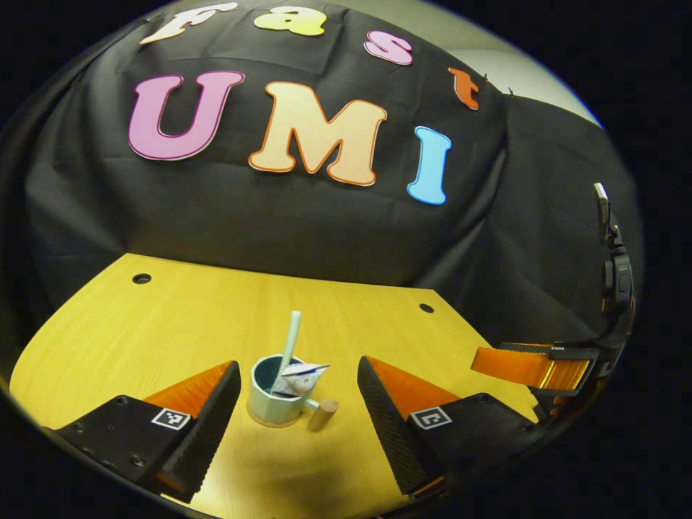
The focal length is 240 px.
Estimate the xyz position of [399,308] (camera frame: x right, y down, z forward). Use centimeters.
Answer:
(16.9, 16.9, 68.4)

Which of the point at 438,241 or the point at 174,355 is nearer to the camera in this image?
the point at 174,355

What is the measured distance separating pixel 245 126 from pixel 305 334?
0.577 metres

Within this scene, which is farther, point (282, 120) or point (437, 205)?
point (437, 205)

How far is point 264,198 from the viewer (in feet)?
1.803

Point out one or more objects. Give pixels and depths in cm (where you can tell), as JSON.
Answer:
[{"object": "light toothbrush", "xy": [292, 335]}, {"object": "yellow desktop", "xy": [164, 324], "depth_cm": 32.5}, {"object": "wooden handle", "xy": [323, 414], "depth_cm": 20.7}, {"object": "crumpled white toothpaste tube", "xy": [303, 376]}, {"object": "pale green cup", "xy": [270, 402], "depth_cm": 19.2}]

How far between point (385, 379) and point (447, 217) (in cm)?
74.8

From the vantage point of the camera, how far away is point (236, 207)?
1.760 feet

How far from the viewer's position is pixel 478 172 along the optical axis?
72.1 centimetres

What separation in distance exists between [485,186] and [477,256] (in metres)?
0.328

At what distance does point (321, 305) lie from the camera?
58.6cm

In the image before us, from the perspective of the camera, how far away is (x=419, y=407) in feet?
0.275

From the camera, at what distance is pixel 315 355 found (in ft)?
1.328

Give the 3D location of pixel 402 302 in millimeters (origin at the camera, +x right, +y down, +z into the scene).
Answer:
(189, 156, 731)

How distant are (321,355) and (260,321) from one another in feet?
0.515

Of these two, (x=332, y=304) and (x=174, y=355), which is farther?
(x=332, y=304)

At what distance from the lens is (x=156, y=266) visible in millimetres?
496

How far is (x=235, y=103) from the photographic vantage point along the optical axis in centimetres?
39.9
